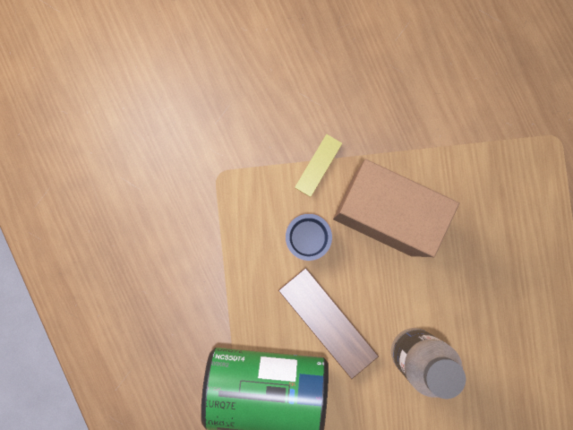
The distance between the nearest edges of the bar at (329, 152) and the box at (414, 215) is 2.6 cm.
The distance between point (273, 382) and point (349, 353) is 9.1 cm.
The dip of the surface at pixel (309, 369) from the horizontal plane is 52 degrees.
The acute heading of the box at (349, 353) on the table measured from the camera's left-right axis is 50 degrees.
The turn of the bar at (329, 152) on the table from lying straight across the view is 59 degrees.
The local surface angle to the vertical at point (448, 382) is 90 degrees.
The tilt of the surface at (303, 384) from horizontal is 28 degrees.
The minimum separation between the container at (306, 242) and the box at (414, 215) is 0.8 cm.
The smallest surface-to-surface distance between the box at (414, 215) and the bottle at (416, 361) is 7.0 cm.
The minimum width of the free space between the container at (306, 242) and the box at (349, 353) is 0.8 cm.
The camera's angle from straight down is 3 degrees.
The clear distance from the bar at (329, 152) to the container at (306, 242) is 1.9 cm.
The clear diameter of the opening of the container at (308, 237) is 3.6 cm.
